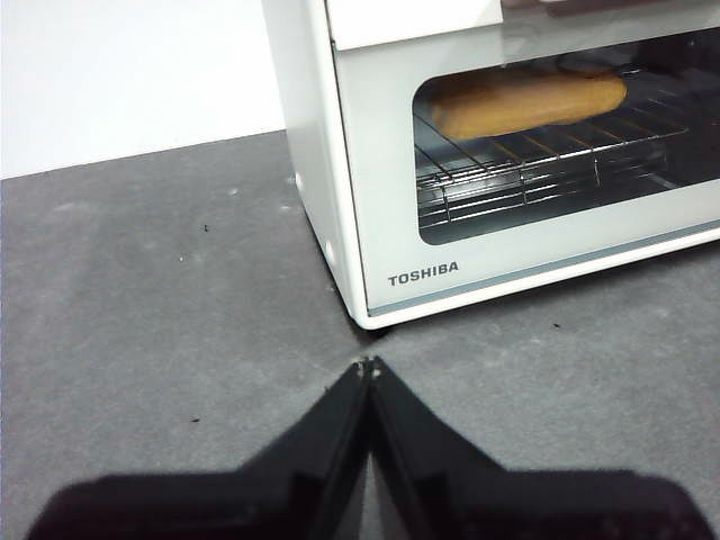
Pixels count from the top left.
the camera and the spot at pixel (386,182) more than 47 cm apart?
no
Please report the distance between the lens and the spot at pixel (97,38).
Maybe 61.5 cm.
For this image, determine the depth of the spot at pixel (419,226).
Approximately 26.9 cm.
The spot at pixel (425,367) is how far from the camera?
It's roughly 29.9 cm from the lens.
